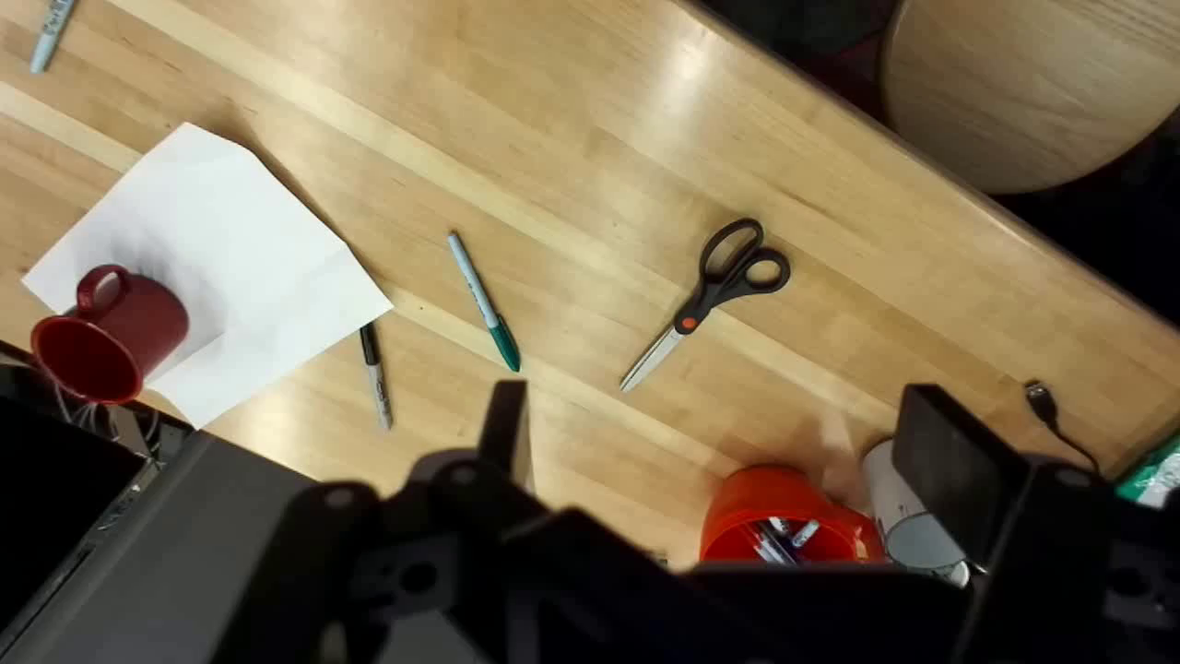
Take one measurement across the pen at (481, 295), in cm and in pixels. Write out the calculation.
Physical span ≈ 13.5 cm
Edges: (450, 233), (518, 369)
Apparent span = sqrt((518 - 450)^2 + (369 - 233)^2) = 152 px
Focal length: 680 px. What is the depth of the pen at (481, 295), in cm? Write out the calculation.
Distance from the camera = focal length * physical span / apparent span = 680 * 13.5 / 152 = 60.4 cm
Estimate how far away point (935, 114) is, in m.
0.778
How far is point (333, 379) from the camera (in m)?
0.645
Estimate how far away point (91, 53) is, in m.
0.490
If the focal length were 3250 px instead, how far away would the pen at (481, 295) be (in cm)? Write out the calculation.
Distance from the camera = focal length * physical span / apparent span = 3250 * 13.5 / 152 = 288.7 cm
